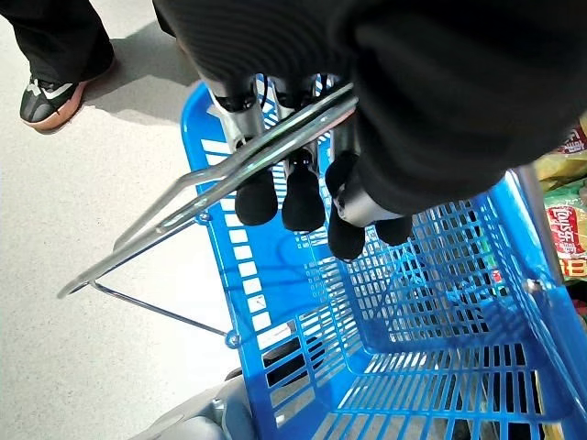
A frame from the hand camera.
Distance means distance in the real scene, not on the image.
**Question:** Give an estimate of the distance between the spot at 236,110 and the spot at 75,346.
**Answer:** approximately 63.7 cm

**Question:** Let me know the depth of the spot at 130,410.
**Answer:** approximately 52.4 cm

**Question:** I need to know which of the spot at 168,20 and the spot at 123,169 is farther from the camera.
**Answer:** the spot at 123,169

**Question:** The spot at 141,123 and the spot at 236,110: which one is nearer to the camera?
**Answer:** the spot at 236,110

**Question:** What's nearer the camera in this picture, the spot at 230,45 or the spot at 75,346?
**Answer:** the spot at 230,45

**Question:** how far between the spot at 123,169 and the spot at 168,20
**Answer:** approximately 67.9 cm

